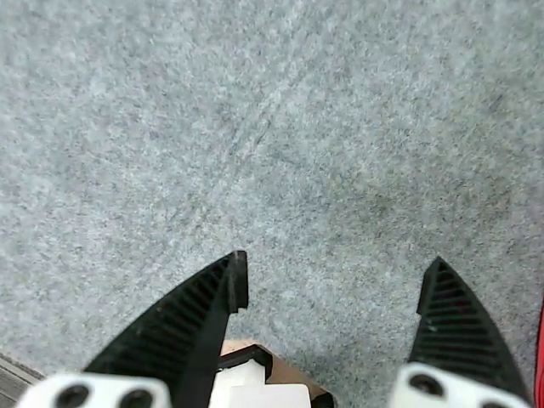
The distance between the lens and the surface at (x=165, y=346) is 88 millimetres.
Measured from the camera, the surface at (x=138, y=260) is 203 millimetres away.
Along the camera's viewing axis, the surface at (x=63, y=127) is 183 millimetres out.
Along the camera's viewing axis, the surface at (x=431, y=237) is 194 millimetres out.
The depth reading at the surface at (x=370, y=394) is 221 millimetres.
